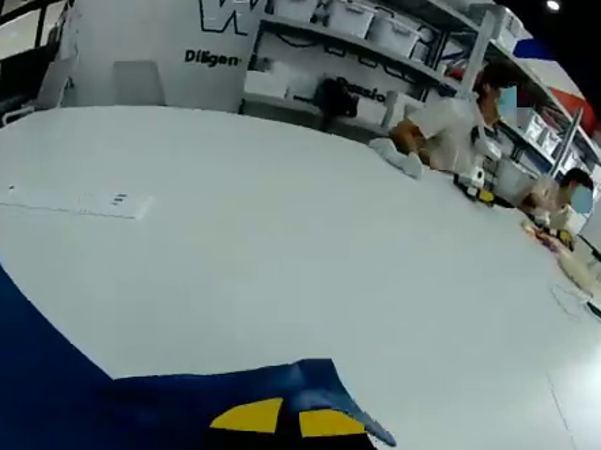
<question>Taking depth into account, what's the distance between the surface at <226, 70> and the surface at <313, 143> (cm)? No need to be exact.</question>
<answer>Roughly 191 centimetres.</answer>
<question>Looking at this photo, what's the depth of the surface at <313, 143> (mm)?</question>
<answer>Roughly 671 millimetres.</answer>
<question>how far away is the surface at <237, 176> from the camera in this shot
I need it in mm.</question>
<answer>Roughly 393 millimetres.</answer>
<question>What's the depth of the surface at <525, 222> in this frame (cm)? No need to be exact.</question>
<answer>Roughly 84 centimetres.</answer>
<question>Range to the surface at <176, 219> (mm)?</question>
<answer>Roughly 268 millimetres.</answer>
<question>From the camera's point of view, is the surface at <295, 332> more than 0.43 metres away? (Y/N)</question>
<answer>N.</answer>
